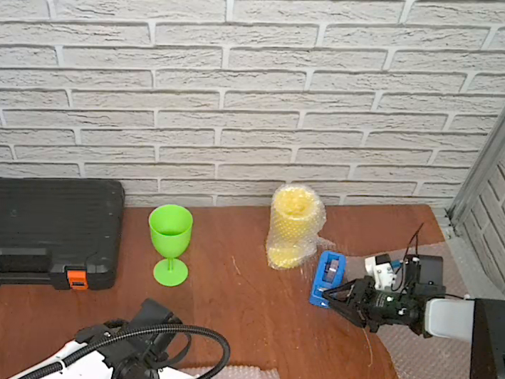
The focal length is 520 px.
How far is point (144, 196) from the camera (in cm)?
124.6
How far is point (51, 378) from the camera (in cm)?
54.0
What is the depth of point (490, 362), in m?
0.567
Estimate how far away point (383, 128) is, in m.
1.101
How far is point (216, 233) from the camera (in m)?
1.198
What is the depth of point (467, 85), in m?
1.021
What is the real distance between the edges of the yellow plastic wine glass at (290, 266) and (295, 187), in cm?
17.4
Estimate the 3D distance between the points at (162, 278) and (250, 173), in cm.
32.6
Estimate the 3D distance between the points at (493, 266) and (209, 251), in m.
0.624
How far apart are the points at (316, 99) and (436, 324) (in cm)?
52.1
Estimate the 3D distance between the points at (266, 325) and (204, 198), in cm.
37.1
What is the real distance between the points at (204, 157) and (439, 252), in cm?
56.8
